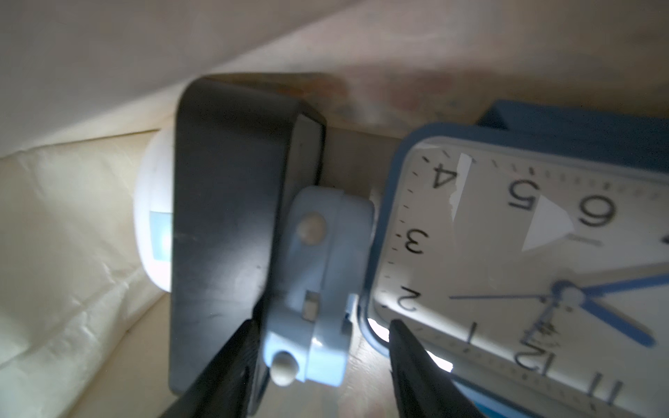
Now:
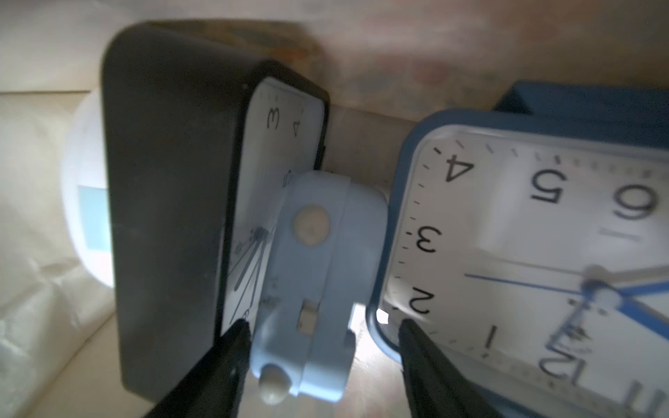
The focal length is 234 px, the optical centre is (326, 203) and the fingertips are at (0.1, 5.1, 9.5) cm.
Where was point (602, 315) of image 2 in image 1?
[568, 312]
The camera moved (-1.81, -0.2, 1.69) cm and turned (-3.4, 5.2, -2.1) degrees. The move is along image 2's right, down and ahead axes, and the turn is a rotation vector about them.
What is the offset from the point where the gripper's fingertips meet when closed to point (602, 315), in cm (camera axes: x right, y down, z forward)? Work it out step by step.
Match in image 1: (568, 312)
Lens distortion: small
With the camera's turn undone = (568, 312) rotated by (3.4, -5.2, 2.1) degrees = (519, 295)
Shift in x = 519 − 602 = -83 px
Pixels from centre = 519 − 326 = 193 px
Depth = (focal length × move right − pixels from centre × move ahead) ÷ shift = (234 × (-1.81) − 193 × 1.69) ÷ (-83) = (-423.54 − 326.17) ÷ (-83) = -749.71 ÷ (-83) = 9.0 cm
Right of the camera ≈ 10.7 cm
Down from the camera ≈ 4.1 cm
From the fingertips = (right, down, depth) − fingertips = (10.7, 4.1, 9.0) − (0.1, 5.1, 9.5) = (10.6, -1.0, -0.5) cm
Between the fingers? no
